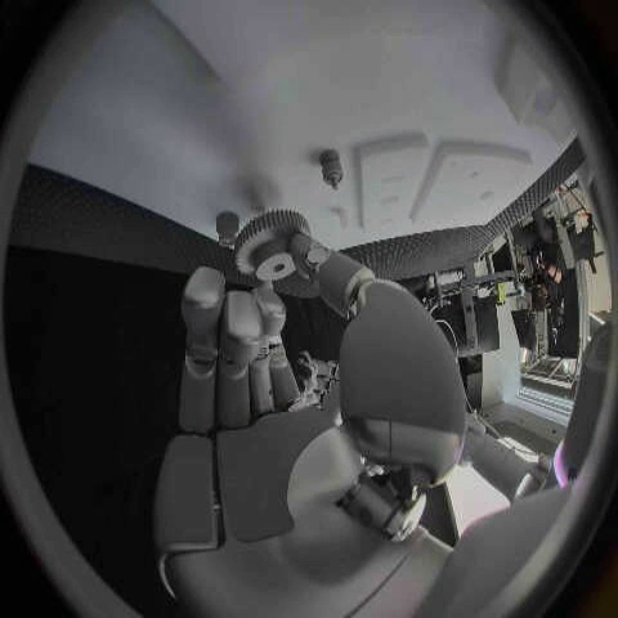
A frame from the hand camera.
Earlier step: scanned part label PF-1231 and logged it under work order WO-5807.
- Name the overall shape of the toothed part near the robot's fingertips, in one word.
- Round
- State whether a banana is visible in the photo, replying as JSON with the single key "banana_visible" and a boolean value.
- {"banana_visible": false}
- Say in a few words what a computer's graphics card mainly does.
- Renders images for display
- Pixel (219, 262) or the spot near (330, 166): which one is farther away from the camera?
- Pixel (219, 262).
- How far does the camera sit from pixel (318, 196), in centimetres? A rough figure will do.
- Approximately 14 cm.
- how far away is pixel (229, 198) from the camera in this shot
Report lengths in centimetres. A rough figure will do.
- Approximately 12 cm.
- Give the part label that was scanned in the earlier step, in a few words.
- PF-1231
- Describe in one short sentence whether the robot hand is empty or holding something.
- The robot hand is holding something between its thumb and fingers.
